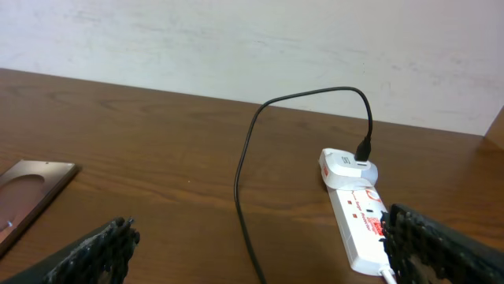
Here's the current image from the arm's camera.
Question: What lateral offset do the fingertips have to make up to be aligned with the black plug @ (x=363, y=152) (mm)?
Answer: Right 152 mm.

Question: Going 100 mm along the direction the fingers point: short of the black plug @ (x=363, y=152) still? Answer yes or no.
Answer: Yes.

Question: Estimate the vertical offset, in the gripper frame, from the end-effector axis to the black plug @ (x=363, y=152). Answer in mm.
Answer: Down 86 mm.

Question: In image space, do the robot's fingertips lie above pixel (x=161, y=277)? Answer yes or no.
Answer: Yes.

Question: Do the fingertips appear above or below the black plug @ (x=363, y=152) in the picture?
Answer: Below.

